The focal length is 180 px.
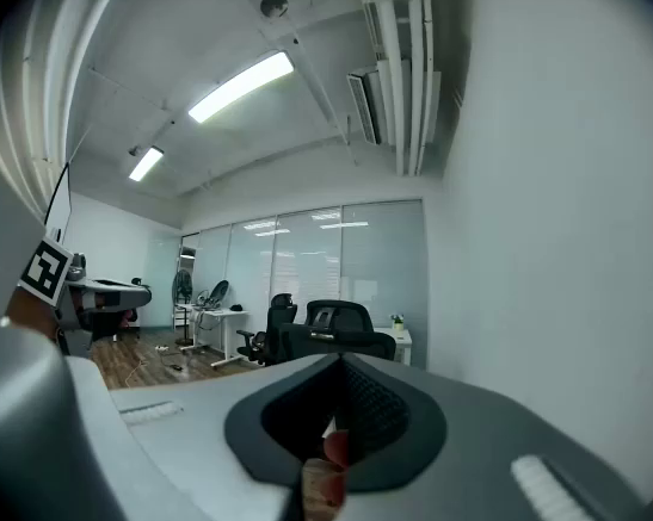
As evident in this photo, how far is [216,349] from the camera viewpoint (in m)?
2.789

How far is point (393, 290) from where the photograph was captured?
2003 millimetres

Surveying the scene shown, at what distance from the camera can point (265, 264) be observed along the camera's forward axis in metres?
2.733

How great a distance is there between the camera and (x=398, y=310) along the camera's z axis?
194.1 cm

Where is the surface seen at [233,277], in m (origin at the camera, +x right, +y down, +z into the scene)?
(-1.594, 0.275, 2.946)

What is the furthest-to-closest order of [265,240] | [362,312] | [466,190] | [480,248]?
[265,240] > [466,190] > [480,248] > [362,312]

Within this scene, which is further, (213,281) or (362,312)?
(213,281)

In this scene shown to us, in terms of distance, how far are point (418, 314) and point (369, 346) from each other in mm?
1543

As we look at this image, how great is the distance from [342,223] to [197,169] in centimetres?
326.2

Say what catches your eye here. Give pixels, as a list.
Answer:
- chair (345,327)

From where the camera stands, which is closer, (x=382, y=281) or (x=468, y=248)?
(x=468, y=248)

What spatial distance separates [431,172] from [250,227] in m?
2.914

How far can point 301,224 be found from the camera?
2.624 metres

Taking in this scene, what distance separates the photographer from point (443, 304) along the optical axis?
174.0 cm

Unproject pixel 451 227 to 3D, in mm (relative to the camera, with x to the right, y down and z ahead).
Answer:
(1396, -391, 1742)

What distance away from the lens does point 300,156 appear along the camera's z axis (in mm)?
2893

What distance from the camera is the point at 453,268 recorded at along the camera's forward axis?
5.801 ft

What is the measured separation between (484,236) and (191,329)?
4.678 meters
